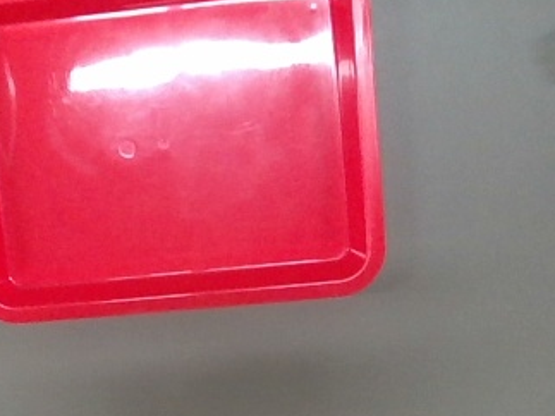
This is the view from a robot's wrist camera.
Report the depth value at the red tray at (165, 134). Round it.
It's about 0.54 m away.

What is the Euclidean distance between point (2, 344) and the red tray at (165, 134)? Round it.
approx 0.23 m

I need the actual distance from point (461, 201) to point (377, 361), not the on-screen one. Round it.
Looks like 0.15 m.

